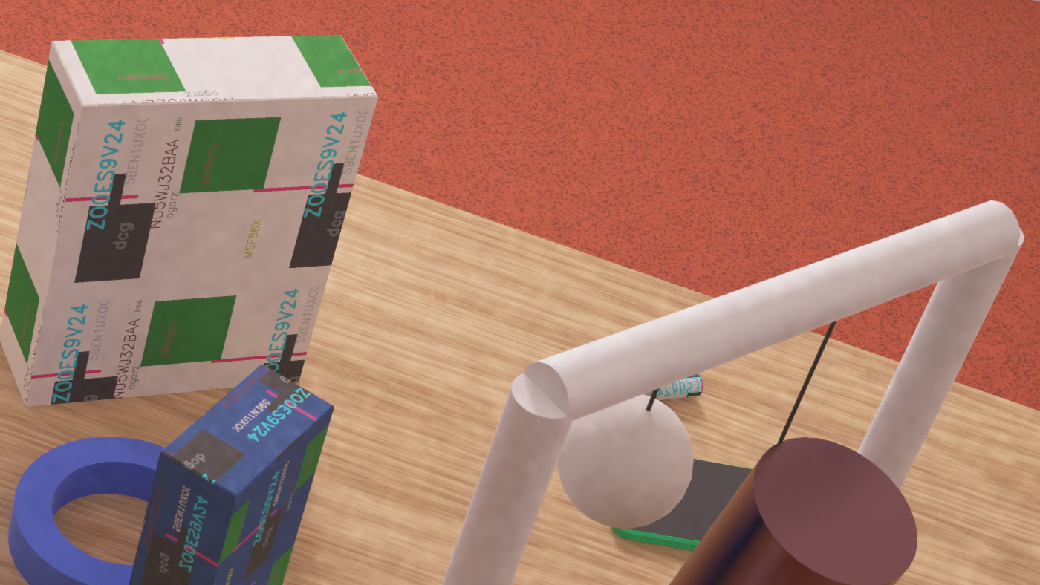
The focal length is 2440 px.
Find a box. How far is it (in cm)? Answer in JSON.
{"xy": [180, 212], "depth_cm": 130.1}
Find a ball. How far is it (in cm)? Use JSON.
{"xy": [627, 463], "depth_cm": 98.6}
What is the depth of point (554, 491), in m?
1.41
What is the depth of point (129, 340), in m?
1.35
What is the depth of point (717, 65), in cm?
347.6
